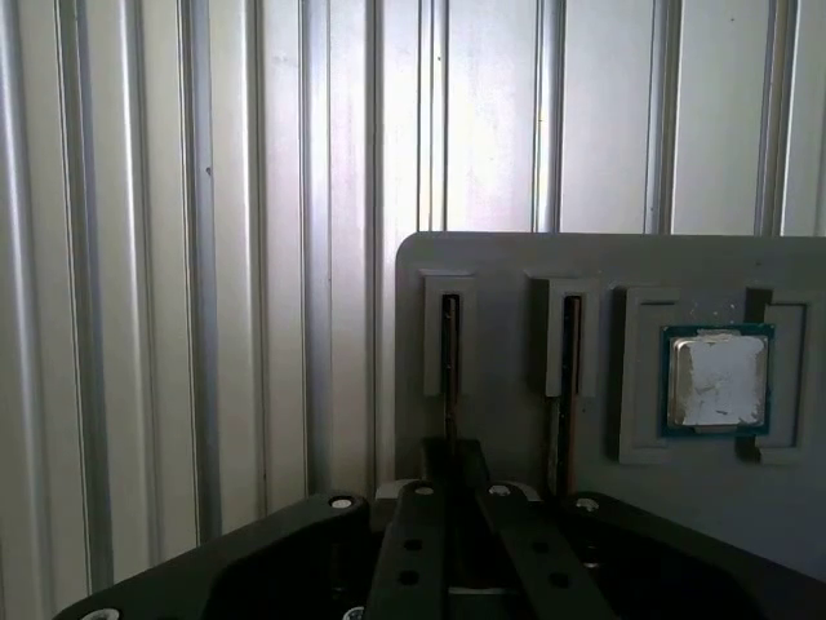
[request] Which side of the photo is the grey parts holder located at [738, 490] not on, left or right?
[reply] Left.
[request] Should the camera swing right or left to carry the square silver processor chip located at [718, 367] away from the centre of the view?
[reply] Left.
